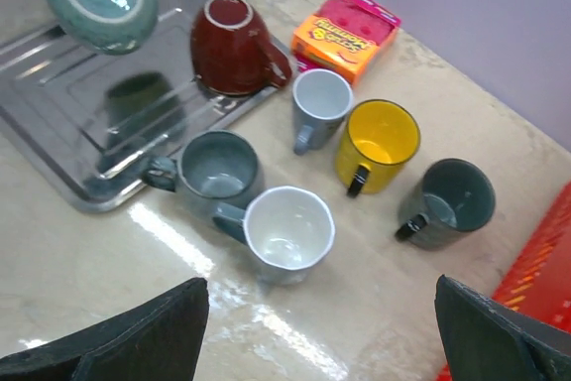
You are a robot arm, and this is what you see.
> In the camera image, is it false that the grey-blue mug at column 216, row 171 isn't on the yellow mug at column 382, row 136's right?
No
> If the white mug at column 285, row 227 rolls and bumps the yellow mug at column 382, row 136, does the yellow mug at column 382, row 136 get pushed left or right as the camera sees it?
Right
> Cropping away the lower part of the picture bit by bit, which of the white mug at column 285, row 227 or the yellow mug at column 382, row 136 is the last to remain?
The yellow mug
